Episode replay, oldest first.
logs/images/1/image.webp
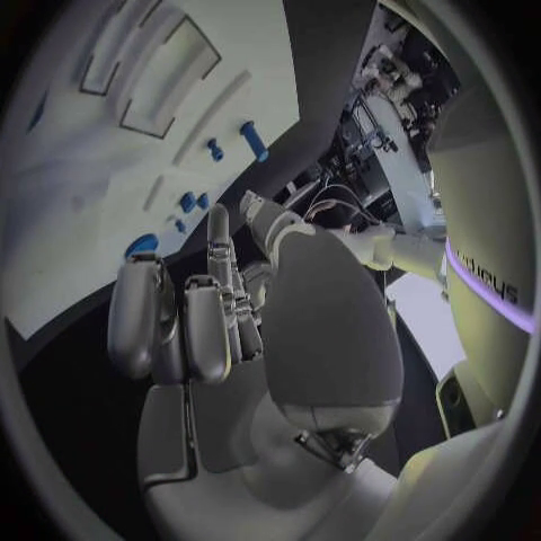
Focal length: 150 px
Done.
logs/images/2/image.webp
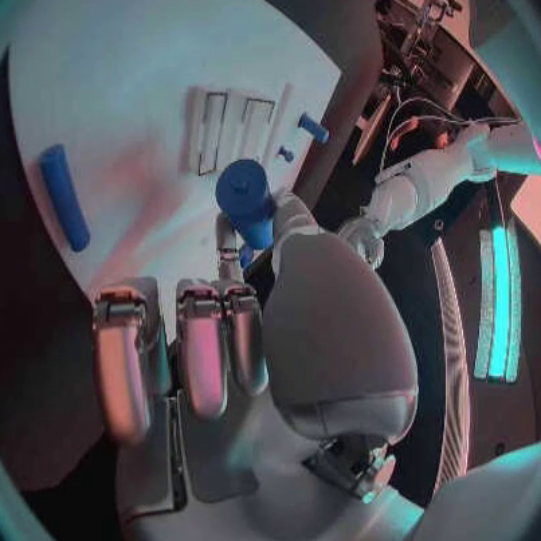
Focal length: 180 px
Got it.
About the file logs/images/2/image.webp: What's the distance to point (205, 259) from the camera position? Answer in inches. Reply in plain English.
The distance from the camera to point (205, 259) is 9.6 in.

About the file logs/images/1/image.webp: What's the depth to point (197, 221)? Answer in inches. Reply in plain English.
The z-distance from the camera to point (197, 221) is 12.8 in.

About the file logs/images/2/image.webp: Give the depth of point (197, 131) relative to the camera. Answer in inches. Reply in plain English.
The distance between the lens and point (197, 131) is 4.3 in.

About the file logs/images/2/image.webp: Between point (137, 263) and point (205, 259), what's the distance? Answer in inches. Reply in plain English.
Straight-line distance, point (137, 263) to point (205, 259): 4.3 in.

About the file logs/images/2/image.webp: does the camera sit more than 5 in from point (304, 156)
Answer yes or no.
yes

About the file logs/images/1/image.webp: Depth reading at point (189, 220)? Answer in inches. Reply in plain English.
Measured from the camera, point (189, 220) is 11.1 in away.

